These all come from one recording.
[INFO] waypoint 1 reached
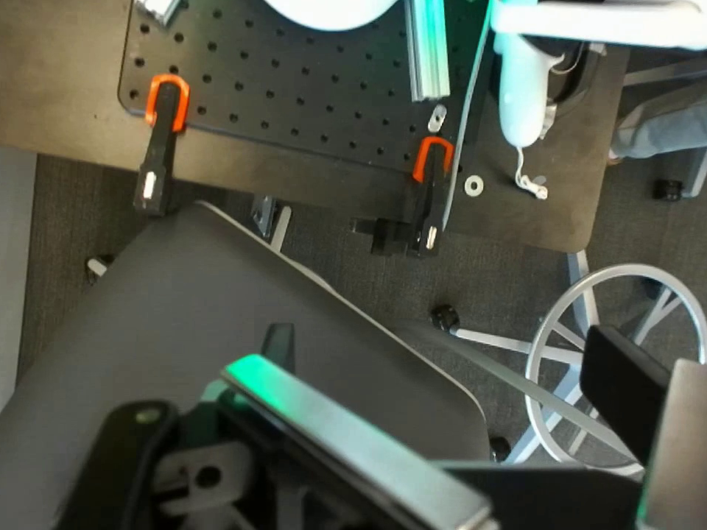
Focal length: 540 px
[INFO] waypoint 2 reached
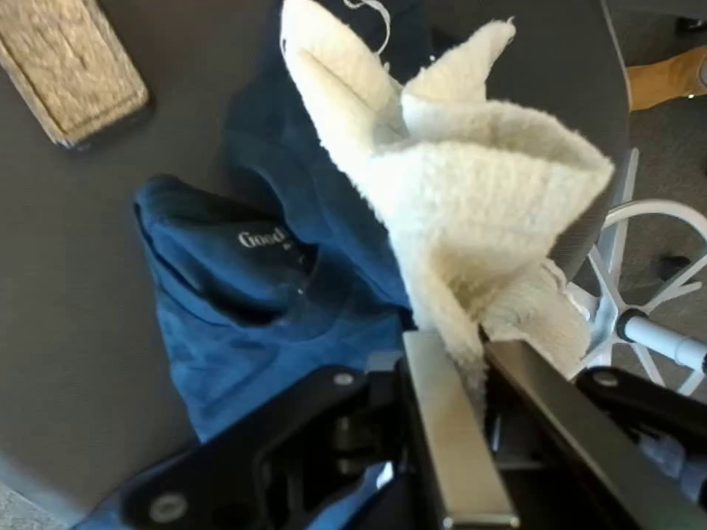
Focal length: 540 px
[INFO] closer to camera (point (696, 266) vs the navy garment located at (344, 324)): navy garment located at (344, 324)
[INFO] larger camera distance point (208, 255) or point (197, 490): point (208, 255)
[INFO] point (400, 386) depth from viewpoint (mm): 119
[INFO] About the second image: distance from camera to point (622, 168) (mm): 372
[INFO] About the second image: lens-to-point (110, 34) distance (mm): 245
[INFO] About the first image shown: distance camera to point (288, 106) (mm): 450
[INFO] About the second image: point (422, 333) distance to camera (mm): 132
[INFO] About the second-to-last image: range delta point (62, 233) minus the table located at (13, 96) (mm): 715
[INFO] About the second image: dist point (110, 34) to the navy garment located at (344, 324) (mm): 170
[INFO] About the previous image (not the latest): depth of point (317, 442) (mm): 89
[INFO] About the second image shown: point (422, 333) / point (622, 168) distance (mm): 303
